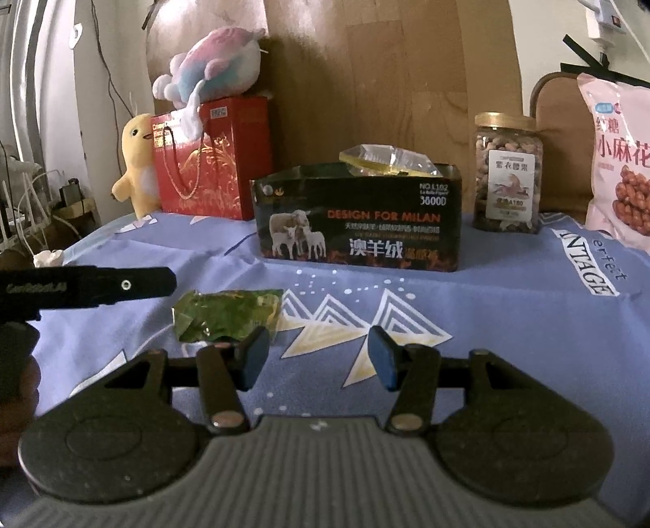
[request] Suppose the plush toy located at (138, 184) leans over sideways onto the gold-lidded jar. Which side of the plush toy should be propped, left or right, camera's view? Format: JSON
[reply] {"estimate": "right"}
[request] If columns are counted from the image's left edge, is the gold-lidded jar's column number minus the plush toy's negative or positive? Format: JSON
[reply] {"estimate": "positive"}
